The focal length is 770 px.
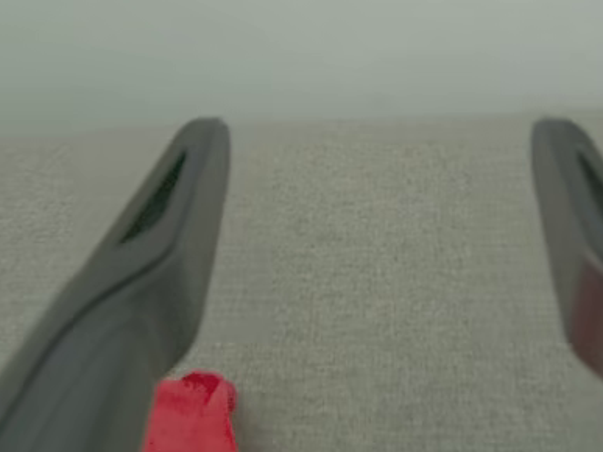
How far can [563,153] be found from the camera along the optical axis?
95 millimetres

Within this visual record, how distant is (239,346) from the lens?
299mm

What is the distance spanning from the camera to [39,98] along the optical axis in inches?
25.40

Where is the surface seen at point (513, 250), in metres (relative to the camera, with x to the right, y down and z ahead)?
(0.090, 0.010, 0.320)

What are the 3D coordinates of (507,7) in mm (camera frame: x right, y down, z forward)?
(153, -163, 540)

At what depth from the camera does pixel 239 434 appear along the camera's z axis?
27.1 centimetres

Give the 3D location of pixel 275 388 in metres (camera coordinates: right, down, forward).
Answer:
(-0.009, 0.056, 0.282)

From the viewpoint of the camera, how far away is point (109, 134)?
461 millimetres

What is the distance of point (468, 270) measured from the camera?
0.315 meters

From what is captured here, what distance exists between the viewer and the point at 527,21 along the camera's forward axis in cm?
54.6

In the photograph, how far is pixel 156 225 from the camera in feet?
0.293

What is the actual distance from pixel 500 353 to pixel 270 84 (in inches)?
14.86

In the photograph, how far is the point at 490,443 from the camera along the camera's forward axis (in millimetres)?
255
